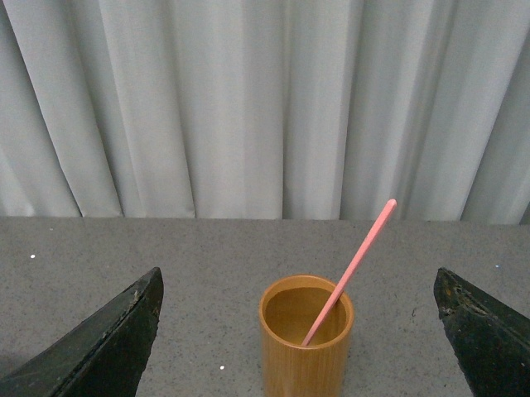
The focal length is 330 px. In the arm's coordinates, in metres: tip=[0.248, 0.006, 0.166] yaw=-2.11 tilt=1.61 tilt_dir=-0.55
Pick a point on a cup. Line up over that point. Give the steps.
Cup: at (296, 371)
Where the gripper would land: below the image
Offset right in the image ≈ 0.012 m
Offset up in the image ≈ 0.097 m
Image right, in the arm's axes = (cos(yaw), sin(yaw)) = (cos(-2.11), sin(-2.11)) = (-0.513, -0.858)
Image up, in the arm's axes = (-sin(yaw), cos(yaw)) = (0.858, -0.513)
Move = offset right * image right + offset up * image up = 0.012 * (-0.513, -0.858) + 0.097 * (0.858, -0.513) = (0.077, -0.060) m
New position = tip + move = (0.248, 0.006) + (0.077, -0.060) = (0.325, -0.054) m
Distance to move = sqrt(0.077^2 + (-0.060)^2) = 0.098 m
Lined up to begin with (within 0.02 m)? 0.098 >= 0.02, so no
